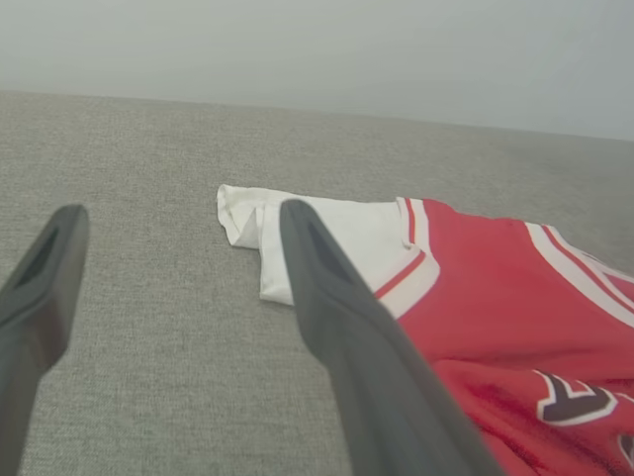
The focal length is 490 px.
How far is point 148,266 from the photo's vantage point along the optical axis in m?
0.255

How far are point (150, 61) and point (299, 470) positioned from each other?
0.521 metres

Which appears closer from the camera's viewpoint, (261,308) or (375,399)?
(375,399)

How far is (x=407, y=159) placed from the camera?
419 millimetres

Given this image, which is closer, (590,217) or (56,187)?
(56,187)

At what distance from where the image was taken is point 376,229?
1.031 feet

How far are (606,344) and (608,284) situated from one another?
0.187 ft

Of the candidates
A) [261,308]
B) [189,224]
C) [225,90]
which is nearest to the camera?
[261,308]

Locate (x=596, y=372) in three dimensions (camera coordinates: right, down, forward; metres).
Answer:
(0.130, 0.063, 0.266)

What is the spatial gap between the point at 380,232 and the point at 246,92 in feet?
1.273

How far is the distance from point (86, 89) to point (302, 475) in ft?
1.799

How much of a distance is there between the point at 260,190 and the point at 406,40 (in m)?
0.416

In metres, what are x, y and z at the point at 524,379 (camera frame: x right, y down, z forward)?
(0.079, 0.054, 0.216)

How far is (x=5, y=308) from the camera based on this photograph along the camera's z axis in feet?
0.223

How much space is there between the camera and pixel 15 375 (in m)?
0.063

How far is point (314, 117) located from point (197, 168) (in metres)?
0.170

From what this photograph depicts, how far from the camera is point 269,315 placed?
0.830 feet

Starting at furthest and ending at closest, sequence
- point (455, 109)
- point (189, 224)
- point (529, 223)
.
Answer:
point (455, 109) → point (529, 223) → point (189, 224)

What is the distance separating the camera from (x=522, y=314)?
28.1 centimetres

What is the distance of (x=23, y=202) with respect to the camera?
0.266m

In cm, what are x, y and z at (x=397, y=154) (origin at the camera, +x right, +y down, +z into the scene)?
(6.5, -7.0, 42.2)

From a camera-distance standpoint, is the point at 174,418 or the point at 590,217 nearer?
the point at 174,418

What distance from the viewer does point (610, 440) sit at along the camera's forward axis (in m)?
0.208
